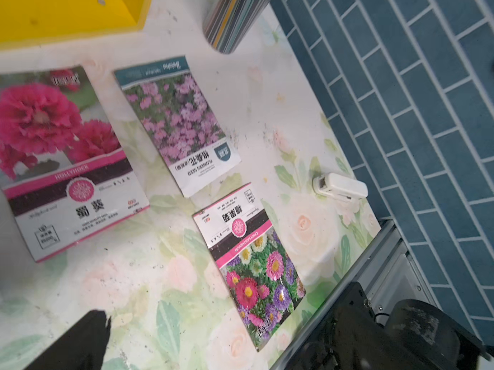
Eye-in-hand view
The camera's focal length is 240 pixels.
- After a 10 cm push forward along its pointing axis, is the end effector still shy of the flower bag at (234, 224)?
= Yes
- By how much, and which way, is the flower bag at (234, 224) off to the side of the gripper in centimetres? Positive means right.
= 1.8
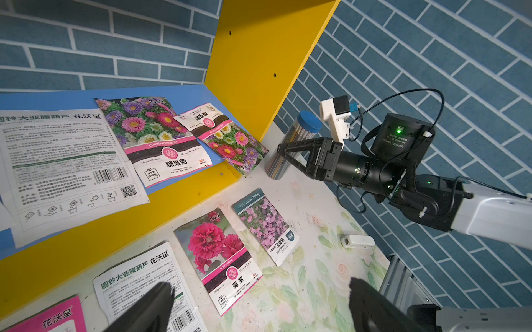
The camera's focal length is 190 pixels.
- After a 10 cm push forward along its pointing axis, is the end effector still shy of the flower bag at (237, 147)?
= Yes
- By how much, and which way, is the flower bag at (237, 147) off to the side of the gripper in centimetres? Count right as positive.
= -4.4
